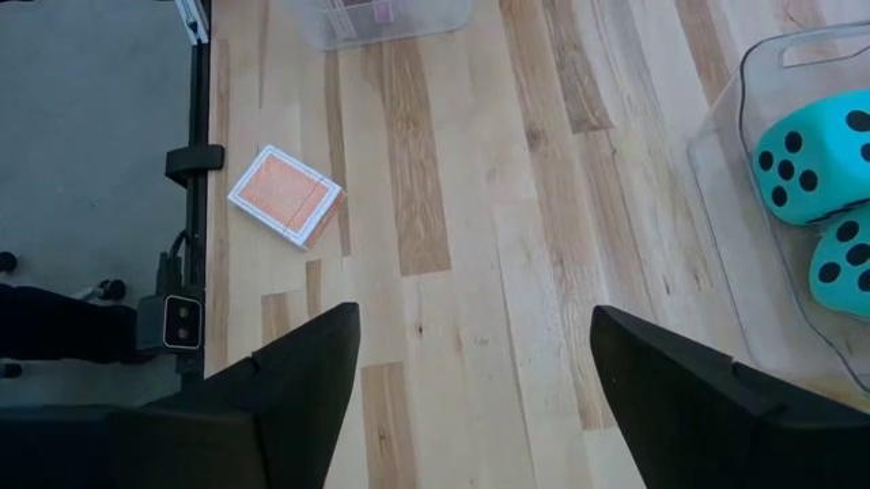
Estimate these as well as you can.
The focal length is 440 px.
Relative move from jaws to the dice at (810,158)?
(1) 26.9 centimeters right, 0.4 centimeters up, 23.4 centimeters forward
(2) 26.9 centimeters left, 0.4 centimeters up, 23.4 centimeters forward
1
